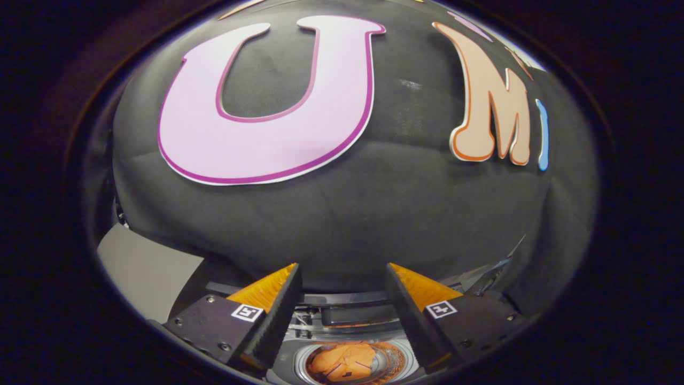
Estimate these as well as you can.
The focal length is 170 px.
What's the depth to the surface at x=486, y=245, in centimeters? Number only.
28.7
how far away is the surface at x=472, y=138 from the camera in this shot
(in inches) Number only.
6.8
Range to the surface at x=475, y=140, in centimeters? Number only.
17.4
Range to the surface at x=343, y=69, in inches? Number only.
4.8
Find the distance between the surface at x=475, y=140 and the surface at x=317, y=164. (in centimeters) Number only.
20.8
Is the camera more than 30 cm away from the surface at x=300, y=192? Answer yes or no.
no
